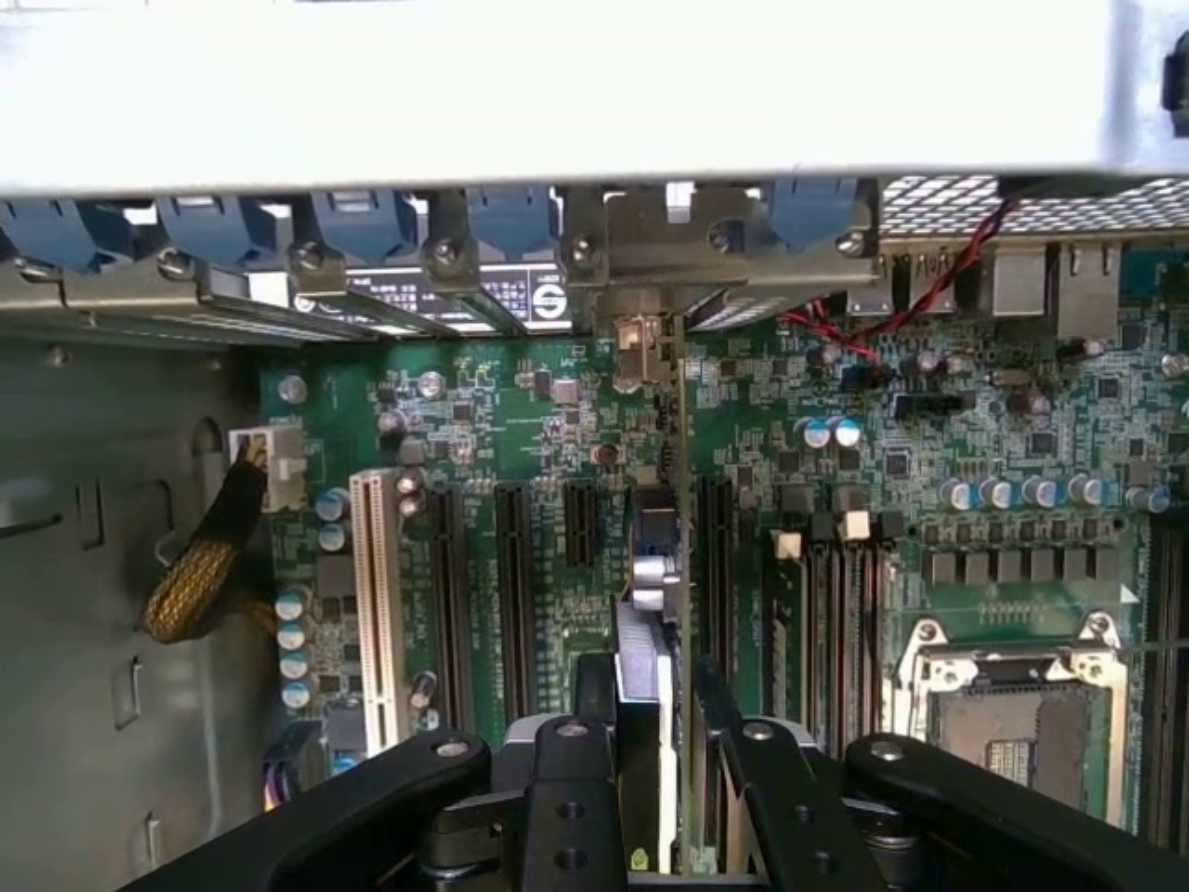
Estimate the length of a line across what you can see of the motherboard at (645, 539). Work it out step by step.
Actual span: about 27.6 cm
Opposite edges: (274, 539), (1162, 539)
Apparent span = 1162 - 274 = 888 px
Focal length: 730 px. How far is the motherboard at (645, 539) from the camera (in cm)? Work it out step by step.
Depth = focal length * actual span / apparent span = 730 * 27.6 / 888 = 22.7 cm
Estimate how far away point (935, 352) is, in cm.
21.3
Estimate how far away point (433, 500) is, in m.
0.218
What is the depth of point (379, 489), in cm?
20.9
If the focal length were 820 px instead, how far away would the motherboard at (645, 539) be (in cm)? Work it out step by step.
Depth = focal length * actual span / apparent span = 820 * 27.6 / 888 = 25.5 cm
